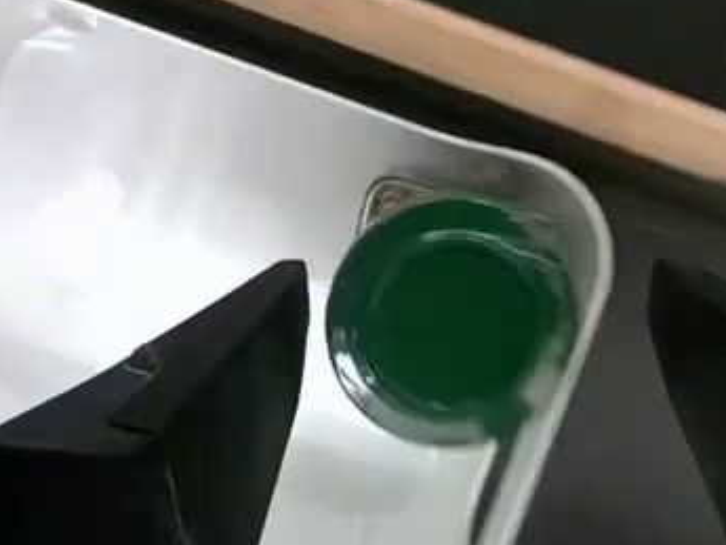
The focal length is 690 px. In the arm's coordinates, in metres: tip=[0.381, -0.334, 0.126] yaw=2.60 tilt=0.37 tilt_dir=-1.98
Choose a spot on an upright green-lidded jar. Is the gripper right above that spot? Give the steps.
Upright green-lidded jar: pixel (449, 323)
Where the gripper would land: (493, 285)
Offset right in the picture ≈ -0.008 m
Offset up in the picture ≈ -0.007 m
Picture right, in the arm's axes = (cos(yaw), sin(yaw)) = (cos(2.60), sin(2.60)) = (-0.857, 0.516)
Picture up, in the arm's axes = (-sin(yaw), cos(yaw)) = (-0.516, -0.857)
Move = offset right × picture right + offset up × picture up = -0.008 × (-0.857, 0.516) + (-0.007) × (-0.516, -0.857) = (0.010, 0.002) m
New position = tip + move = (0.381, -0.334) + (0.010, 0.002) = (0.391, -0.332) m
Distance to move = √(0.010² + 0.002²) = 0.010 m
Lined up (within 0.02 m)? 0.010 < 0.02, so yes
